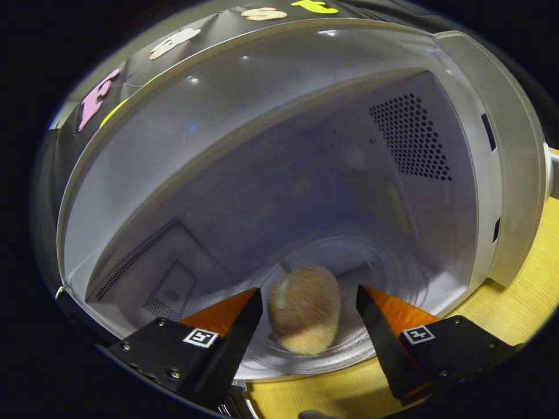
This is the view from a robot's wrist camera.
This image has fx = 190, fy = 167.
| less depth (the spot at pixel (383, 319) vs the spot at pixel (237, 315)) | the spot at pixel (383, 319) |
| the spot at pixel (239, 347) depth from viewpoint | 0.075 m |
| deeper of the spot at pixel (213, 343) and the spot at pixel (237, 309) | the spot at pixel (237, 309) |
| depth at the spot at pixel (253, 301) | 0.127 m |
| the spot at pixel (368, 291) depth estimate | 0.116 m |
